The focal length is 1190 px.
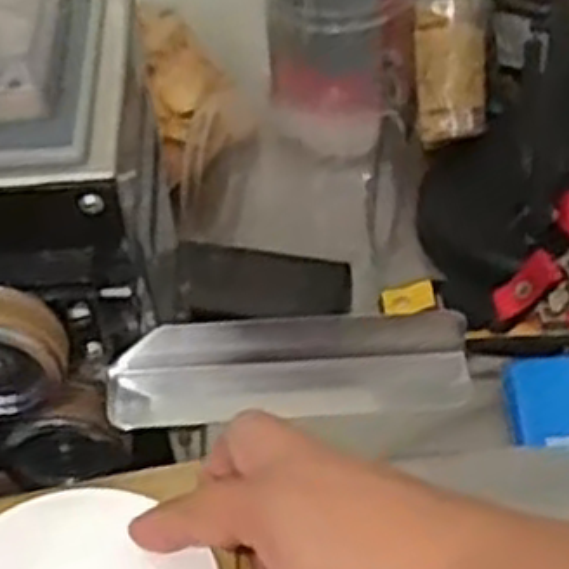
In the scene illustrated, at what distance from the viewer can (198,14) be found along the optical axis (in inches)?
38.11

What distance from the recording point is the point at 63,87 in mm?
453

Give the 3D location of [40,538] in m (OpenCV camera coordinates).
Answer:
(-0.081, 0.084, 0.388)

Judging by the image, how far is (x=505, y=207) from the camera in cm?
73.9

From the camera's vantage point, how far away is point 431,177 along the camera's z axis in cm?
79.3

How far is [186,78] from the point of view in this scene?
776mm

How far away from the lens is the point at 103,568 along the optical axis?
380 mm

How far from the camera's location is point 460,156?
78.5 cm

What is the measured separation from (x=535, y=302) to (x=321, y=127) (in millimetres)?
205

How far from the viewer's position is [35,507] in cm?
39.6

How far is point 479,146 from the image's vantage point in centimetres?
78.3

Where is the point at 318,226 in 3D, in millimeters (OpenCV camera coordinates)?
(25, -42, 882)

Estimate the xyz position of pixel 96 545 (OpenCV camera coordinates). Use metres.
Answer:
(-0.062, 0.085, 0.385)

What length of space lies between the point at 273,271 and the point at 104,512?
1.116 ft
